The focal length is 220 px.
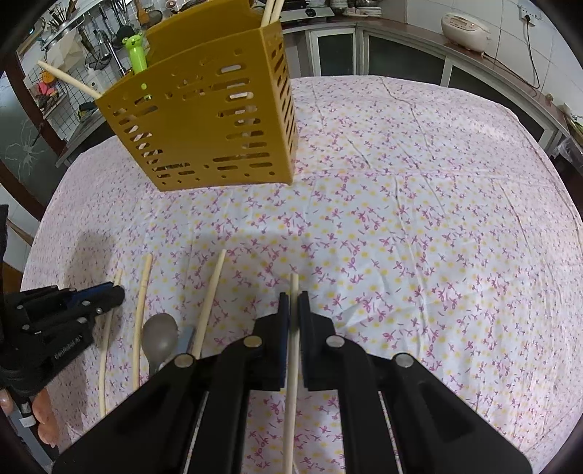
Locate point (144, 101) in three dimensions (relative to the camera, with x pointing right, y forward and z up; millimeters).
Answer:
(-111, 118, 104)

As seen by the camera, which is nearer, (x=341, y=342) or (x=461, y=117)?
(x=341, y=342)

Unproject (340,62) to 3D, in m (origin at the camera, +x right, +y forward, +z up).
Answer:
(0.262, 0.912, 0.954)

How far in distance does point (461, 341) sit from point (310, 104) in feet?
0.958

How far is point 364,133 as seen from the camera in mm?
211

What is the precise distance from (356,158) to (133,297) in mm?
242

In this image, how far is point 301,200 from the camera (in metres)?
0.181

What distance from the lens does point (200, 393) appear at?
0.062m

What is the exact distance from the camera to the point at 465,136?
19.8cm

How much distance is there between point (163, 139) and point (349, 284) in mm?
185

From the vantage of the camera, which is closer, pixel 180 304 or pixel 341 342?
pixel 341 342

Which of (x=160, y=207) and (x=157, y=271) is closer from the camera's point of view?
(x=157, y=271)

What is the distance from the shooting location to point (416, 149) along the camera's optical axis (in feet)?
0.633

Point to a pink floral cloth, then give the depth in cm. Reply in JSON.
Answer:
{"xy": [419, 204], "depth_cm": 16.4}

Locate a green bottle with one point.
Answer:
(136, 50)

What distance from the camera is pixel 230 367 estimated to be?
0.211ft

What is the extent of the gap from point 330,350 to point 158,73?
185 millimetres

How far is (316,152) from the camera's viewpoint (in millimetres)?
207

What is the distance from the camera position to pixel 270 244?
0.543ft

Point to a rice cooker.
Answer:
(465, 25)
